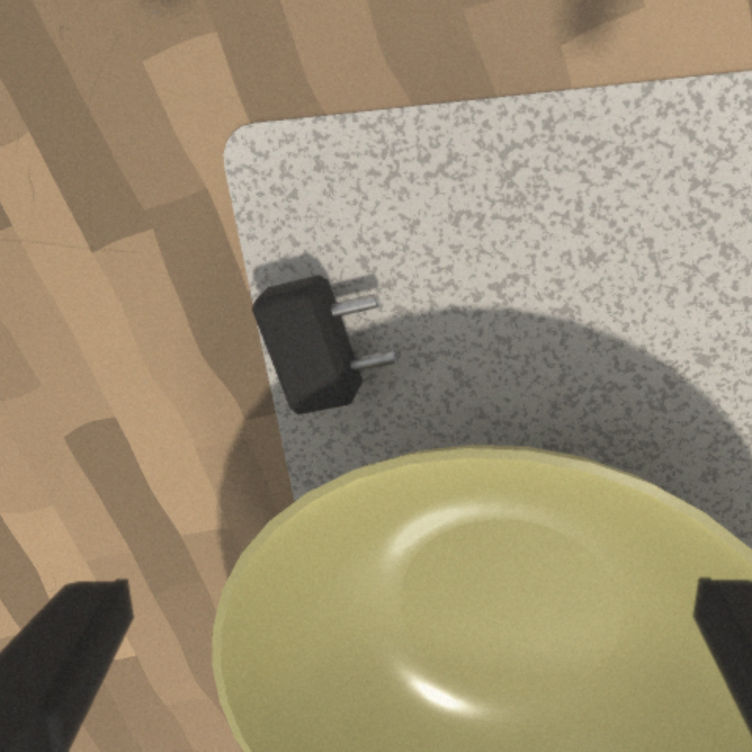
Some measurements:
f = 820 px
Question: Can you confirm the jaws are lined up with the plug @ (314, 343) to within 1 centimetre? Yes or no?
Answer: no

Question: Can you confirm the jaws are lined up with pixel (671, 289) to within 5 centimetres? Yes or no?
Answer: no

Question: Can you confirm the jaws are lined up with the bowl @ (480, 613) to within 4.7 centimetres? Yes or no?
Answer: no

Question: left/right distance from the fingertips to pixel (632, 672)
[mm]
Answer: Looks like 79 millimetres right.

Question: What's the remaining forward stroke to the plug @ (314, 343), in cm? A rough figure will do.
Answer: Something like 13 centimetres.

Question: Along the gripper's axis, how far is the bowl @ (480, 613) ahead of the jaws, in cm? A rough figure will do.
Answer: I'd say 14 centimetres.

